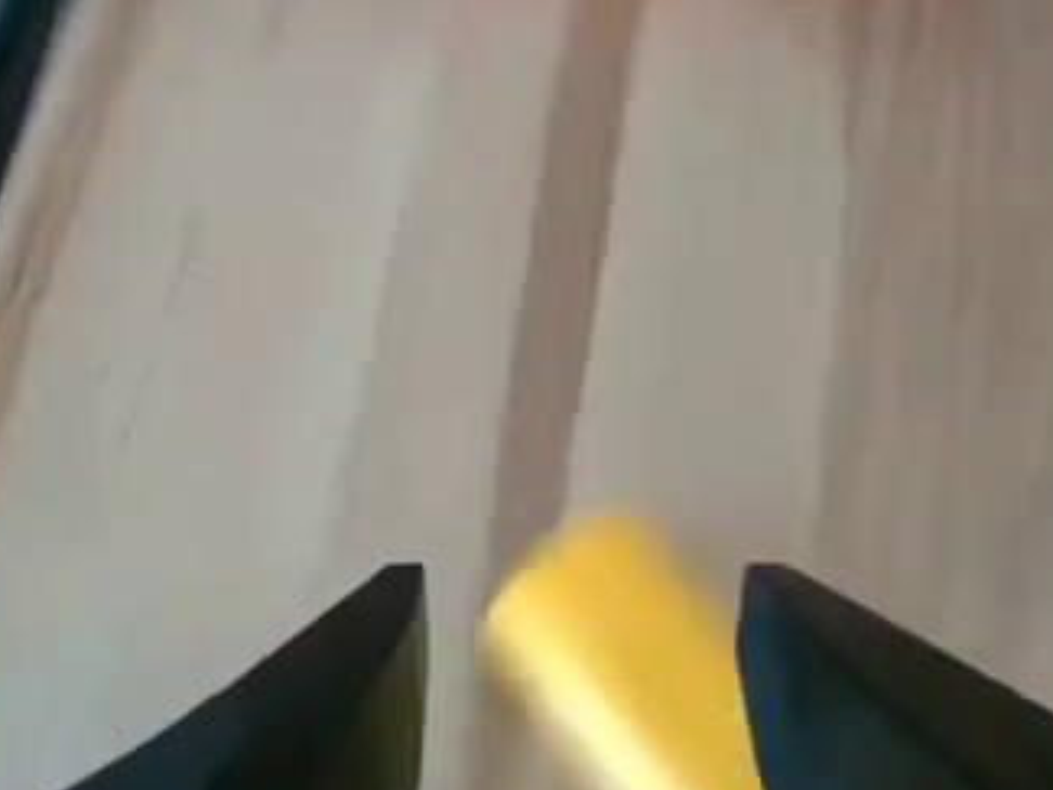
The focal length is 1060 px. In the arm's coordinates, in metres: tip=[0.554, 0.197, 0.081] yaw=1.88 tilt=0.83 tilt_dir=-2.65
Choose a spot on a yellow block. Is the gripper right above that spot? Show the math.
Yellow block: at (645, 716)
Spot straight below the gripper: (624, 707)
Offset right in the picture ≈ 0.003 m
Offset up in the picture ≈ -0.002 m
Picture right, in the arm's axes = (cos(yaw), sin(yaw)) = (cos(1.88), sin(1.88)) = (-0.304, 0.953)
Picture up, in the arm's axes = (-sin(yaw), cos(yaw)) = (-0.953, -0.304)
Move = offset right × picture right + offset up × picture up = 0.003 × (-0.304, 0.953) + (-0.002) × (-0.953, -0.304) = (0.001, 0.003) m
New position = tip + move = (0.554, 0.197) + (0.001, 0.003) = (0.555, 0.200) m
Distance to move = √(0.001² + 0.003²) = 0.003 m
Lined up (within 0.02 m)? 0.003 < 0.02, so yes
